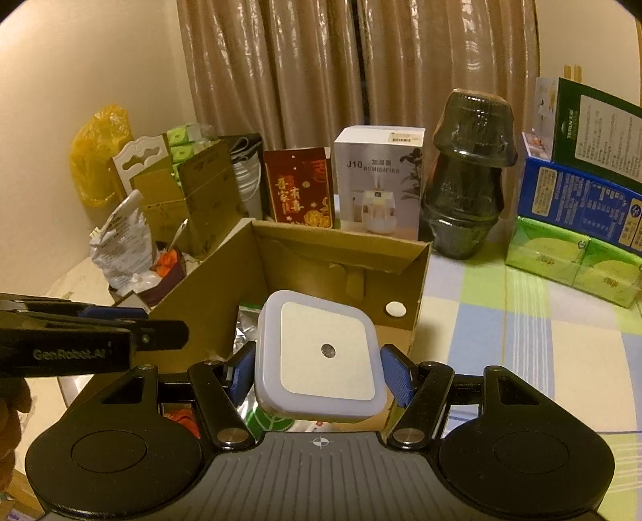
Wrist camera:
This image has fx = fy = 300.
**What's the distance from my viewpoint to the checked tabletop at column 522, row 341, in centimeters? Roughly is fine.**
32 cm

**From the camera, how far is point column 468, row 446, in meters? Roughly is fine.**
0.05 m

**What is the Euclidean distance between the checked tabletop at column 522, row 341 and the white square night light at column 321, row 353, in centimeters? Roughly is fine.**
33 cm

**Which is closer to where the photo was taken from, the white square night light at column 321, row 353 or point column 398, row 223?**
the white square night light at column 321, row 353

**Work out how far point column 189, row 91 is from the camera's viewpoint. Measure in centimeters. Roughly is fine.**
144 cm

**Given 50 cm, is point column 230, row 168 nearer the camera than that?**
no

